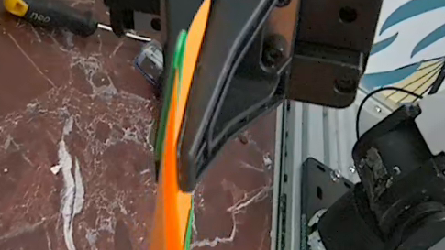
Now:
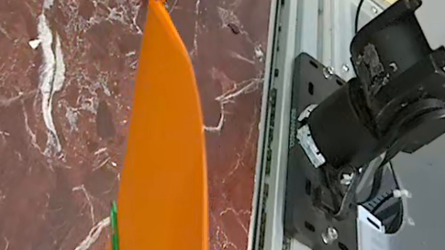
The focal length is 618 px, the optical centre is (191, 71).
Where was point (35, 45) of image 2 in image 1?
[56, 170]
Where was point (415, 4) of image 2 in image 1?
[414, 112]
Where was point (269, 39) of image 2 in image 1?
[276, 147]
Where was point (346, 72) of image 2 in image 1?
[352, 175]
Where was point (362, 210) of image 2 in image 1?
out of view
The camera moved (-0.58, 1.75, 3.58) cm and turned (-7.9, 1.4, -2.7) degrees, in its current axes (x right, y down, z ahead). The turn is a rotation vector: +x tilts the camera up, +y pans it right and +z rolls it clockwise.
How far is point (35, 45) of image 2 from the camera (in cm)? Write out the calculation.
In image 1: (56, 170)
Lens distortion: small, but non-square pixels can throw off triangulation
Depth by eye ≈ 42.7 cm
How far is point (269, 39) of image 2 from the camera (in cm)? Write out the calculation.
In image 1: (276, 147)
Lens distortion: small, but non-square pixels can throw off triangulation
Depth by eye ≈ 61.3 cm
